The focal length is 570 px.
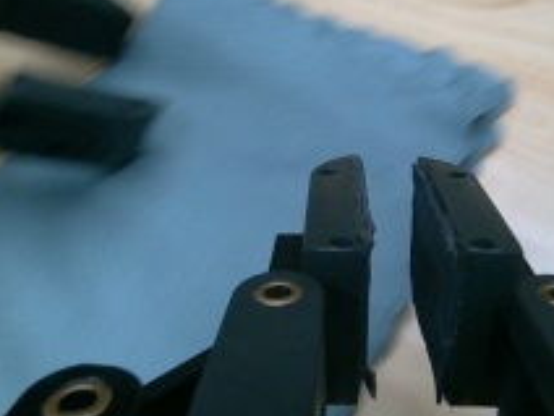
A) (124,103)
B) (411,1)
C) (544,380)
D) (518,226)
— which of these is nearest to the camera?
(544,380)

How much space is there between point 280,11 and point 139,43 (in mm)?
50

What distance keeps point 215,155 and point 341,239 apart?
3.92 inches

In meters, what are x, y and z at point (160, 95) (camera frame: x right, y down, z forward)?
(-0.037, -0.036, 0.187)

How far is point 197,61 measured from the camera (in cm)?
19.1

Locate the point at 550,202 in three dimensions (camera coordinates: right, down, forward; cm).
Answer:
(7.1, -0.1, 14.0)

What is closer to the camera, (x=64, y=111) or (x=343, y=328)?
(x=343, y=328)

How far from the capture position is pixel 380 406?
4.98 inches

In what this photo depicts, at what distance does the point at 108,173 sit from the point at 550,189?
0.12m

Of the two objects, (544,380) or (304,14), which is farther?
(304,14)

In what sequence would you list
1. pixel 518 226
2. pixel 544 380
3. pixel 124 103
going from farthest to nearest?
pixel 124 103, pixel 518 226, pixel 544 380

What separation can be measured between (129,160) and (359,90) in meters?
0.07

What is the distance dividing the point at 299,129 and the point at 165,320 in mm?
65

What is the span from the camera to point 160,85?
0.620ft

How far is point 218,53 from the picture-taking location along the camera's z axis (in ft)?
0.62

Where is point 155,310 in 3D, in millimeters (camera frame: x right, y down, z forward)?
(-30, 25, 148)

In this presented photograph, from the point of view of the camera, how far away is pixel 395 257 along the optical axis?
0.450ft

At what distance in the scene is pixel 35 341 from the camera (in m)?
0.15

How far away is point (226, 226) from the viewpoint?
0.517 ft

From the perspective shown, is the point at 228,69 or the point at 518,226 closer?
the point at 518,226

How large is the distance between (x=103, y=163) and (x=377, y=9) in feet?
0.33

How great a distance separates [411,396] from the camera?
12.6 centimetres

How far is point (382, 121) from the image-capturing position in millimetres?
163
